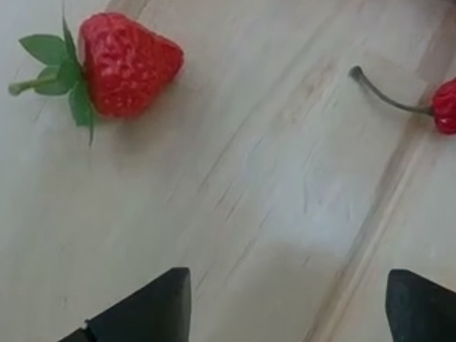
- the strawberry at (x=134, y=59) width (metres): 0.028
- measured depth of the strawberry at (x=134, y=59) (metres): 0.143
